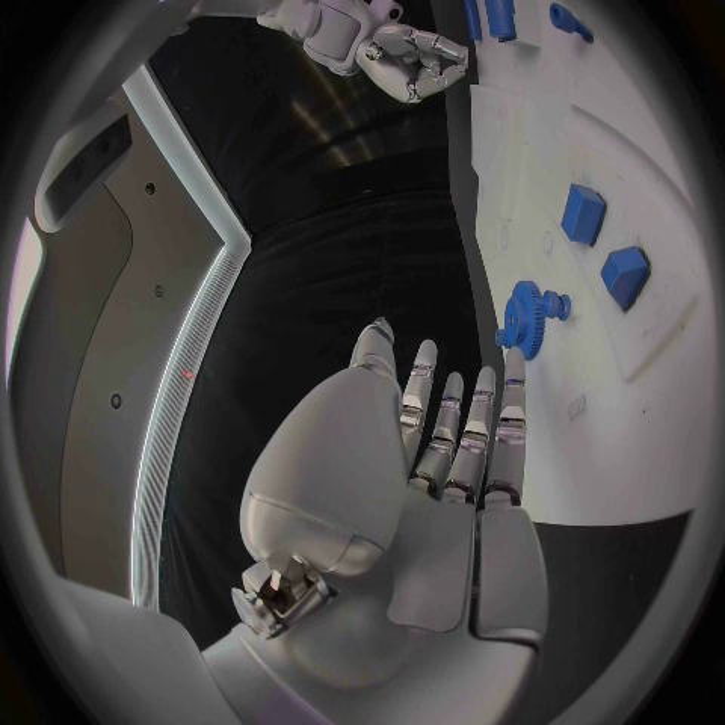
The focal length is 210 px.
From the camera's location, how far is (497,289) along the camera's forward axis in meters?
0.206

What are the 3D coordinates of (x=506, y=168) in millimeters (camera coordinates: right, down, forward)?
(143, -157, 136)

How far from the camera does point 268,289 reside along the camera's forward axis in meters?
1.050

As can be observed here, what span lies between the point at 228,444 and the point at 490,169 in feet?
3.551

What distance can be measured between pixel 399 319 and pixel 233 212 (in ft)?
4.606

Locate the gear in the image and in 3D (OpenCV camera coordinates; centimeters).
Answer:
(527, 317), at (11.6, -2.5, 11.5)

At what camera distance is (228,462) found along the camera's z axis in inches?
28.53

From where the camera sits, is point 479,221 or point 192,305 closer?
point 479,221

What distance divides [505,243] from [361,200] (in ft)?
3.805

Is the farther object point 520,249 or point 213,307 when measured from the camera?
point 213,307

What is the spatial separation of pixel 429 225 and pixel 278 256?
91.4 centimetres

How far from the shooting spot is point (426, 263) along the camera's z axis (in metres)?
0.752

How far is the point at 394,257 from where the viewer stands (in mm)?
814

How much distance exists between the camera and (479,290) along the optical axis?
0.300m

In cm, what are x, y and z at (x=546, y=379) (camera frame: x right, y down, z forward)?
(13.2, 1.0, 11.1)

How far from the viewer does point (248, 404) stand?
800 millimetres

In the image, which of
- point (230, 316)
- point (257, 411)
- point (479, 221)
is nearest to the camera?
point (479, 221)

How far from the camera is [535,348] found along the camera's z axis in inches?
4.48
